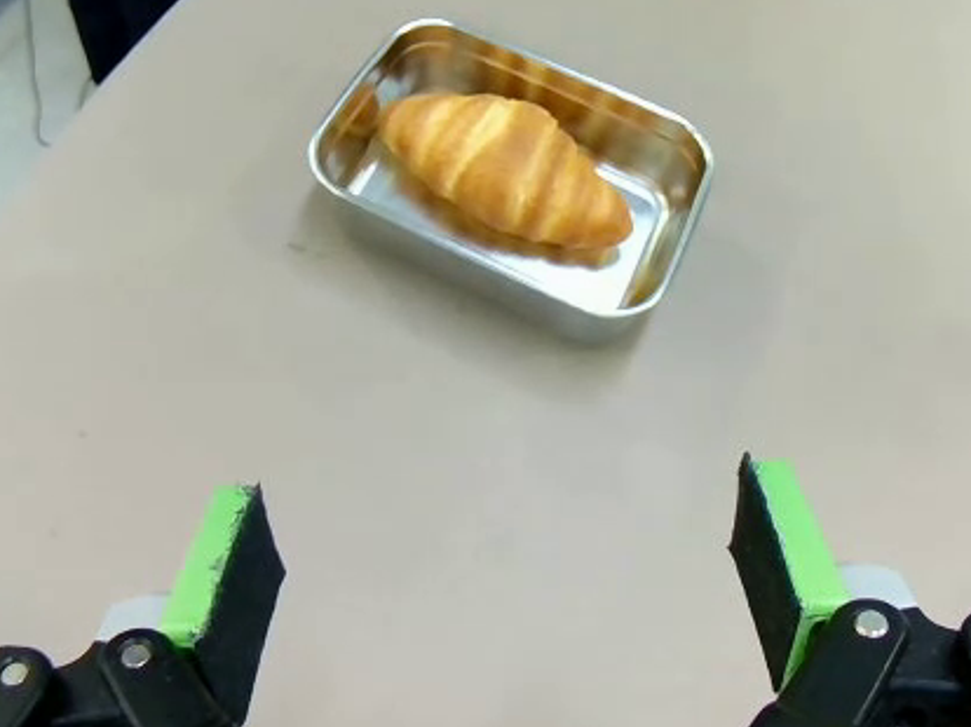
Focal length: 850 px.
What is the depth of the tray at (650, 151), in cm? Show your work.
Physical size ≈ 12.5 cm
Edge pixels: (457, 278), (562, 68)
Size in the image = √((562 - 457)² + (278 - 68)²) = 235 px
Depth = focal length × physical size / size in the image = 850 × 12.5 / 235 = 45.2 cm
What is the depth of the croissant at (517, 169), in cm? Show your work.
Physical size ≈ 13.8 cm
Edge pixels: (408, 97), (623, 240)
Size in the image = √((623 - 408)² + (240 - 97)²) = 258 px
Depth = focal length × physical size / size in the image = 850 × 13.8 / 258 = 45.5 cm
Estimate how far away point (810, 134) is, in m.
0.51
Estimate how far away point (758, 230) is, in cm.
47.2
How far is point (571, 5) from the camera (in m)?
0.55
